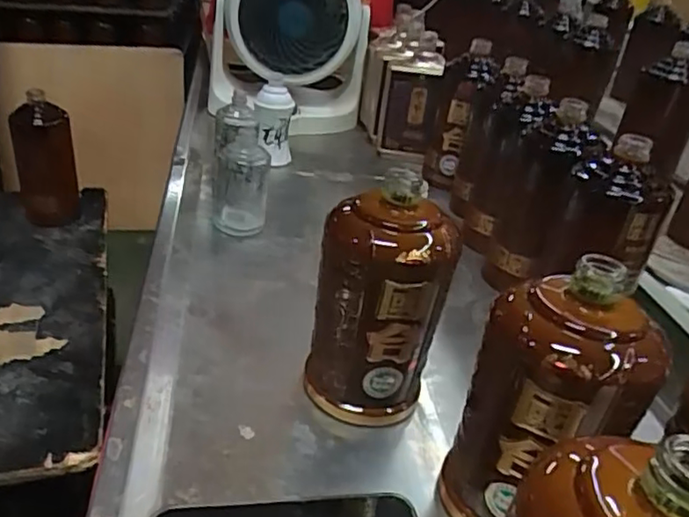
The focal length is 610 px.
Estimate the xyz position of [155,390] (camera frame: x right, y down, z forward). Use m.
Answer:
(-0.140, 0.097, 0.443)

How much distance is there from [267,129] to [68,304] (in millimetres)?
339

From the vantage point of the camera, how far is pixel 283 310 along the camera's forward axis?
0.559m

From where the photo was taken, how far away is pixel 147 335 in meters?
0.490

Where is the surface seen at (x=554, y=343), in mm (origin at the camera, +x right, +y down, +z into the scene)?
(110, 45, 331)

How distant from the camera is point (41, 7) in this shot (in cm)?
150.4

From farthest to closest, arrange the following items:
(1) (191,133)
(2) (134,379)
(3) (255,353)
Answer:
(1) (191,133)
(3) (255,353)
(2) (134,379)

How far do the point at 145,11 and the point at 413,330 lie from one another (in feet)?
4.657

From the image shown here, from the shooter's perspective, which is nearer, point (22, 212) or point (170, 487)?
point (170, 487)

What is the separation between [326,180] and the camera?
31.85 inches

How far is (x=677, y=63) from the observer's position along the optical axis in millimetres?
747

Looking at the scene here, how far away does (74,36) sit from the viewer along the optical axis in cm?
157.2

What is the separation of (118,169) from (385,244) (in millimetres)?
1465

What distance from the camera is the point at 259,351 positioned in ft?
1.662

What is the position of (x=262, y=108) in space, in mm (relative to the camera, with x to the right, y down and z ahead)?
(-109, -199, 806)

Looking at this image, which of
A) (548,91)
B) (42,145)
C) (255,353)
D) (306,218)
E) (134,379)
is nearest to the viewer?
(134,379)

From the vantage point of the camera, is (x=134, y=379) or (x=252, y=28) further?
(x=252, y=28)

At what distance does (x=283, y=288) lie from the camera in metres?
0.597

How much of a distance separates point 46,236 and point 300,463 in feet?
2.011

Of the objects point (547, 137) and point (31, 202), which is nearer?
point (547, 137)

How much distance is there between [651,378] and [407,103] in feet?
2.064

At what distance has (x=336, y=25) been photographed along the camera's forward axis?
3.071 ft

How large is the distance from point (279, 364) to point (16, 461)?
0.861 feet
